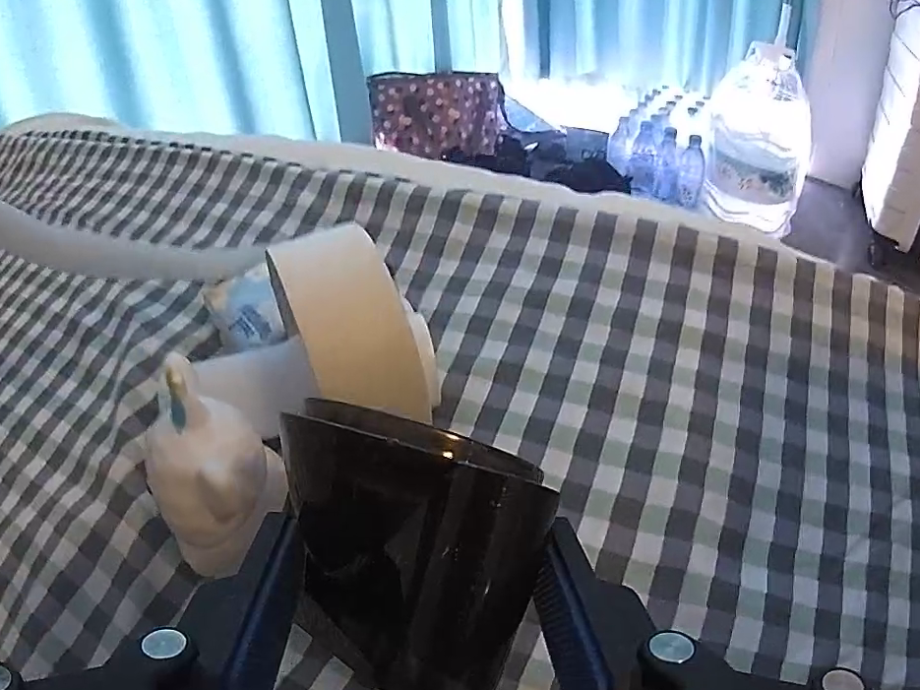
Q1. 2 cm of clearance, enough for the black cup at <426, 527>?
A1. no

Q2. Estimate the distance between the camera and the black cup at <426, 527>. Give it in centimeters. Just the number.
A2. 10.1

